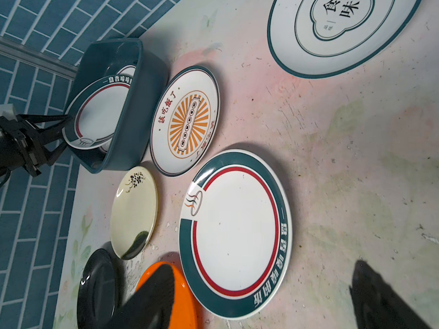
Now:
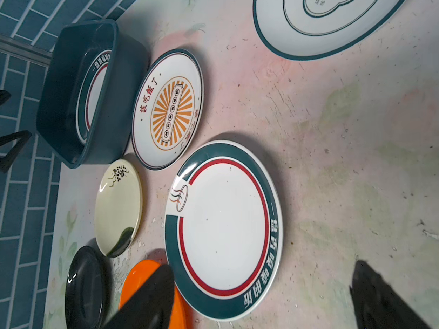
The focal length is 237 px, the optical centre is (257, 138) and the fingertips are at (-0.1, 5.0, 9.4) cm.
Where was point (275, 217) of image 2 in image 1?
[285, 220]
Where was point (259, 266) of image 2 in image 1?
[269, 267]
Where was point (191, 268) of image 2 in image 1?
[204, 270]
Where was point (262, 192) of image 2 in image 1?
[272, 198]
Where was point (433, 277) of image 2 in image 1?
[432, 278]
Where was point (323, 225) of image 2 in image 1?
[330, 229]
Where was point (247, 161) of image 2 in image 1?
[259, 169]
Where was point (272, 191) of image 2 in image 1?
[282, 197]
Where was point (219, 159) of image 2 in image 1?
[233, 167]
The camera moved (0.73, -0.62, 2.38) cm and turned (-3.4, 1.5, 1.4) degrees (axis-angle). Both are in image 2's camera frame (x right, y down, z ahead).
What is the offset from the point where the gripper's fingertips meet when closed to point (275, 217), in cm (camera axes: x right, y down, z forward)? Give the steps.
In image 1: (285, 220)
Lens distortion: small, but non-square pixels can throw off triangulation
Depth ≈ 23.4 cm
Right of the camera ≈ 1.7 cm
Down from the camera ≈ 7.2 cm
From the fingertips = (right, down, depth) − fingertips = (1.7, 7.2, 23.4) − (-0.1, 5.0, 9.4) = (1.8, 2.2, 14.0) cm
Between the fingers? no
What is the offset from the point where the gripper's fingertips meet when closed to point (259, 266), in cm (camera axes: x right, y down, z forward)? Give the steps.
In image 1: (269, 267)
Lens distortion: small
With the camera's turn undone = (269, 267) rotated by (3.4, -1.5, -1.4) degrees = (265, 249)
Parallax in y = 249 − 266 = -17 px
Pixels from centre = 249 − 138 = 111 px
Depth = (focal length × move down − pixels from centre × move ahead) ÷ parallax = (237 × (-0.62) − 111 × 2.38) ÷ (-17) = (-146.94 − 264.18) ÷ (-17) = -411.12 ÷ (-17) = 24.2 cm
Right of the camera ≈ 0.1 cm
Down from the camera ≈ 12.2 cm
From the fingertips = (right, down, depth) − fingertips = (0.1, 12.2, 24.2) − (-0.1, 5.0, 9.4) = (0.2, 7.2, 14.8) cm
Between the fingers? no
